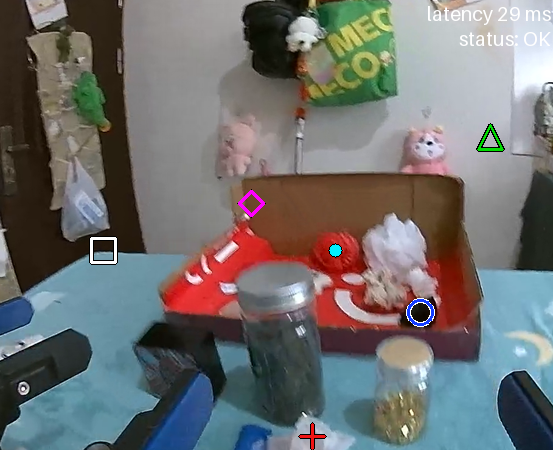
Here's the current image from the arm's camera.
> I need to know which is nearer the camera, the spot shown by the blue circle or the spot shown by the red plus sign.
The spot shown by the red plus sign
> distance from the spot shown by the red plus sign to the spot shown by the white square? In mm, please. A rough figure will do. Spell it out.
One thousand six hundred seventy-eight millimetres
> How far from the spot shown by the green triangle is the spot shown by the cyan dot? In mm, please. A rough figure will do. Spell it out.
One thousand forty-six millimetres
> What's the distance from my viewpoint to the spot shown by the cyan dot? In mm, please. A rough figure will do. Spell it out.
Five hundred forty-four millimetres
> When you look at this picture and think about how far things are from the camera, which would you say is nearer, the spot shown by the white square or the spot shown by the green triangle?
The spot shown by the green triangle
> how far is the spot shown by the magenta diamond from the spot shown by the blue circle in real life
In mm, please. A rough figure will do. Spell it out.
Three hundred fifty-nine millimetres
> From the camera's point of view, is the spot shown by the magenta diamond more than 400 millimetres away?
Yes
